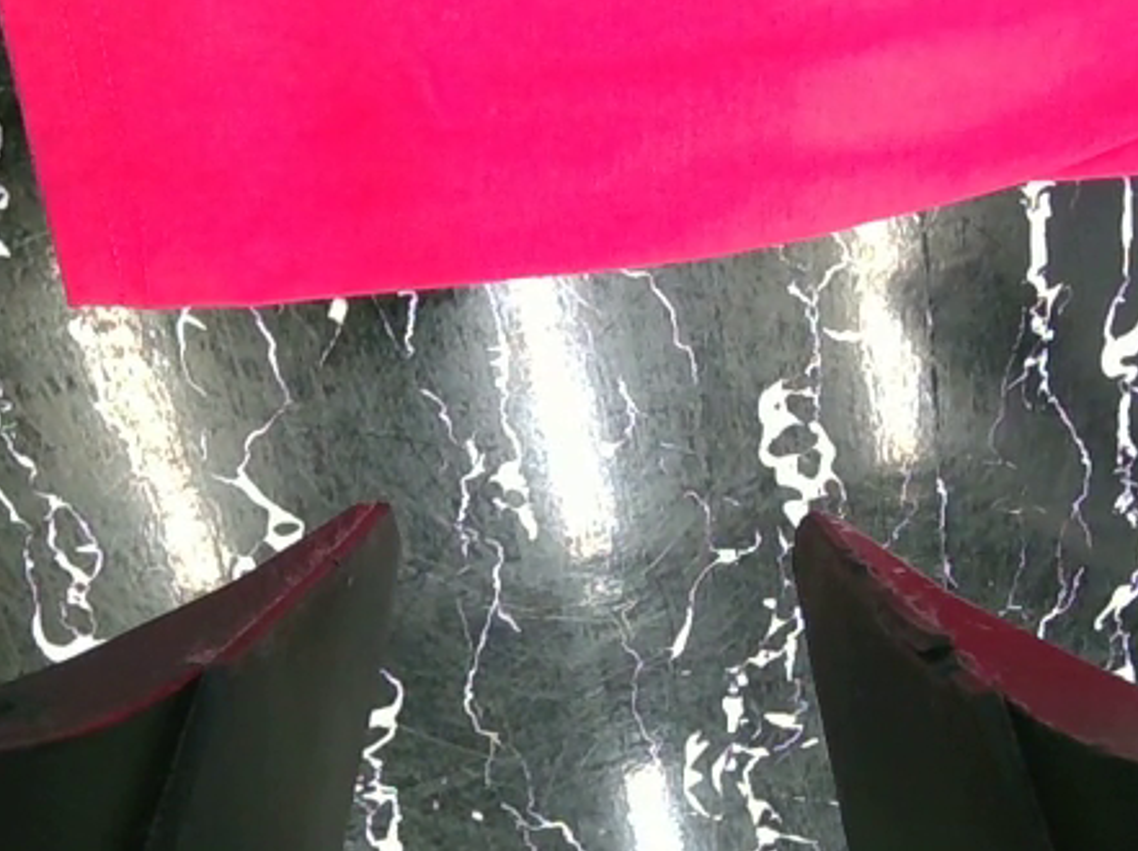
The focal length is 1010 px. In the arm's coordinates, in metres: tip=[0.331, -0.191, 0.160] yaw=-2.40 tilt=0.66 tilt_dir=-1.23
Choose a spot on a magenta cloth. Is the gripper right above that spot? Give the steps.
Magenta cloth: at (354, 32)
Spot straight below the gripper: (450, 337)
Offset right in the picture ≈ -0.023 m
Offset up in the picture ≈ 0.081 m
Picture right, in the arm's axes = (cos(yaw), sin(yaw)) = (cos(-2.40), sin(-2.40)) = (-0.737, -0.675)
Picture up, in the arm's axes = (-sin(yaw), cos(yaw)) = (0.675, -0.737)
Move = offset right × picture right + offset up × picture up = -0.023 × (-0.737, -0.675) + 0.081 × (0.675, -0.737) = (0.072, -0.044) m
Goal = tip + move = (0.331, -0.191) + (0.072, -0.044) = (0.403, -0.235) m
Length of the move = √(0.072² + (-0.044)²) = 0.084 m
Lined up (within 0.02 m)? 0.084 ≥ 0.02, so no
